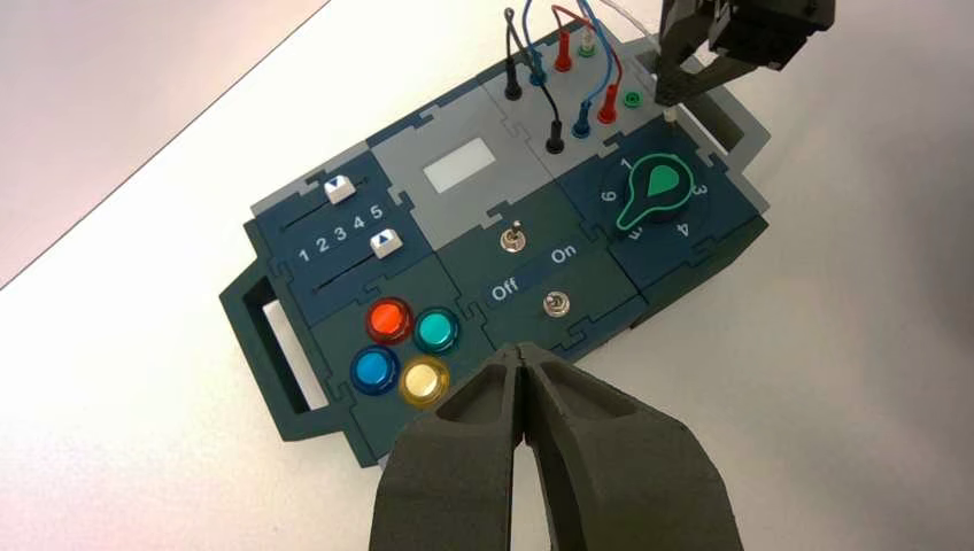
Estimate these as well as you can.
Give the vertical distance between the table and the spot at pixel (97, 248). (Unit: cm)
Around 0.0 cm.
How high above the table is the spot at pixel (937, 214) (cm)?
Around 0.0 cm.
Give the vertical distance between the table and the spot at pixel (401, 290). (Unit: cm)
Around 8.4 cm.
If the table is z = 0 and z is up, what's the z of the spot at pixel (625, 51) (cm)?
Around 8.5 cm.
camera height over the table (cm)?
Around 40.7 cm.
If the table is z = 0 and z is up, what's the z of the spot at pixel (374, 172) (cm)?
Around 8.3 cm.
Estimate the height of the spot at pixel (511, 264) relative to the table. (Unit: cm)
Around 8.5 cm.
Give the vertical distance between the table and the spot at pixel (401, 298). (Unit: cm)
Around 8.4 cm.
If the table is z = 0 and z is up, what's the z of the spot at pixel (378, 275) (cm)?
Around 8.4 cm.
